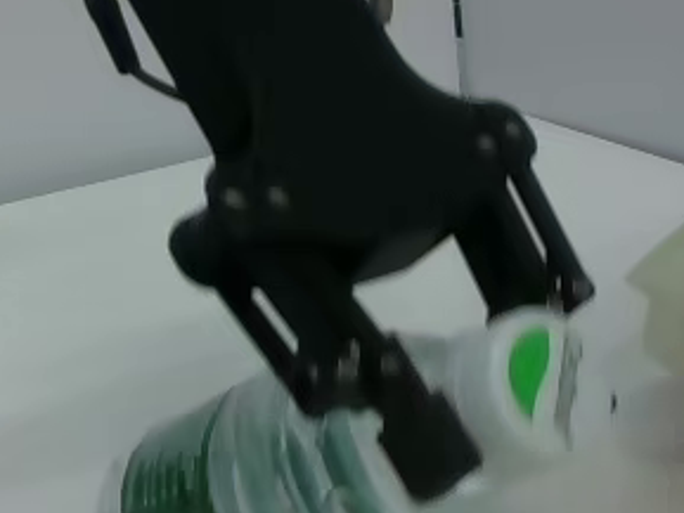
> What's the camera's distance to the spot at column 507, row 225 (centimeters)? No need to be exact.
32
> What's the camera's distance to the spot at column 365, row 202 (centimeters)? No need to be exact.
30
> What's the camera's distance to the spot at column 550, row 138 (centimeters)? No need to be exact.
87
